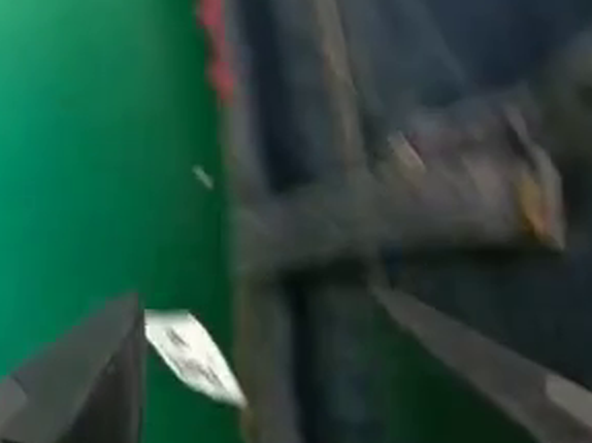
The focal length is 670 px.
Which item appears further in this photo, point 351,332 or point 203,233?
point 203,233

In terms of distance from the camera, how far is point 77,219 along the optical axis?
0.904 feet

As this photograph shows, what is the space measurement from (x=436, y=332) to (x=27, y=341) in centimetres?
20.0

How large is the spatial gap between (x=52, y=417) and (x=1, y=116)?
9.01 inches

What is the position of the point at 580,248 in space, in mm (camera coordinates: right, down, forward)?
(81, 8, 210)

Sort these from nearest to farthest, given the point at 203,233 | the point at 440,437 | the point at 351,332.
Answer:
1. the point at 440,437
2. the point at 351,332
3. the point at 203,233

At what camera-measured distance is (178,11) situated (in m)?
0.354

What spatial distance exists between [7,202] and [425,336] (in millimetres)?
212

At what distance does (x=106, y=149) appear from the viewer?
0.970 ft

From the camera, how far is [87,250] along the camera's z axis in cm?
27.6

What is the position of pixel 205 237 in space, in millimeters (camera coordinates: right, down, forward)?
(-46, 8, 330)

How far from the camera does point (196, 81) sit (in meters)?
0.353

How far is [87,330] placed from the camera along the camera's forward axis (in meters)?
0.084

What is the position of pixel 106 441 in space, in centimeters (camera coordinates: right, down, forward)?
(-2.1, 2.5, 7.3)

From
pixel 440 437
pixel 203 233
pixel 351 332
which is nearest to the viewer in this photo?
pixel 440 437

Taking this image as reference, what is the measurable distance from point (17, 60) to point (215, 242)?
128mm

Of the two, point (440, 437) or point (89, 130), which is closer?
point (440, 437)

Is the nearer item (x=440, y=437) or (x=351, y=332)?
(x=440, y=437)

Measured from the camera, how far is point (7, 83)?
0.868 ft

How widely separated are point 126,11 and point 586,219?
229mm

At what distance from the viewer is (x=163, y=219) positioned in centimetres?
31.3

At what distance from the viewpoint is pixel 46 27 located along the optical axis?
286 millimetres
